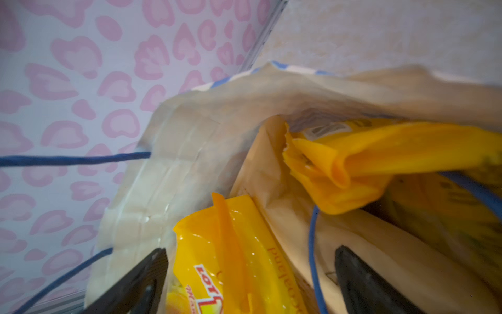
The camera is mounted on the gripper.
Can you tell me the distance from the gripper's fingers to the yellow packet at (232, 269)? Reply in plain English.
Roughly 21 mm.
